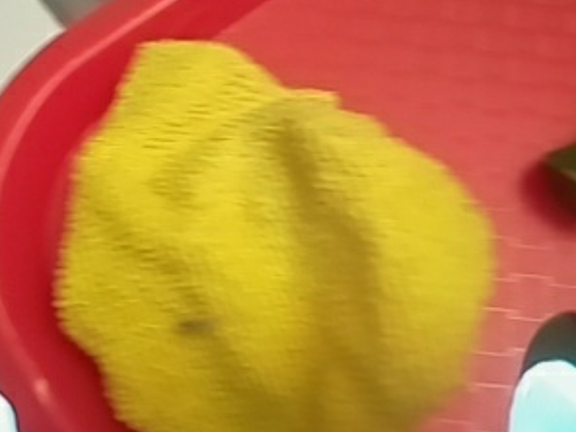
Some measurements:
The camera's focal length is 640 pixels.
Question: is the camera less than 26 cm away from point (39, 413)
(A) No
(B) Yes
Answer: B

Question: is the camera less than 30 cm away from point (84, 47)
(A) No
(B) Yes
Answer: B

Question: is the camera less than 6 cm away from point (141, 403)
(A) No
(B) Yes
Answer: A

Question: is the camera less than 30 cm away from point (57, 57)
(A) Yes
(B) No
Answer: A

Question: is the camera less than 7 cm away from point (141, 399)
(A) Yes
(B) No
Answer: B

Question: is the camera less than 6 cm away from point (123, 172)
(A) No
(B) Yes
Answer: A

